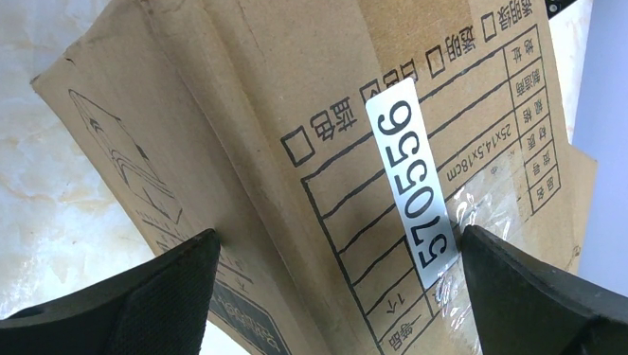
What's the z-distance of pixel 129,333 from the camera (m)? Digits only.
0.086

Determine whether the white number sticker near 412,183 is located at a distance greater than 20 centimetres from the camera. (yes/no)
No.

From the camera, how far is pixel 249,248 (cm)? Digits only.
12.4

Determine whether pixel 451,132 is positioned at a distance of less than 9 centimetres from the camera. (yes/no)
No.

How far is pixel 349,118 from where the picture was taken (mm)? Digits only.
109

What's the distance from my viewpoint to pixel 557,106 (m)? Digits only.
0.167

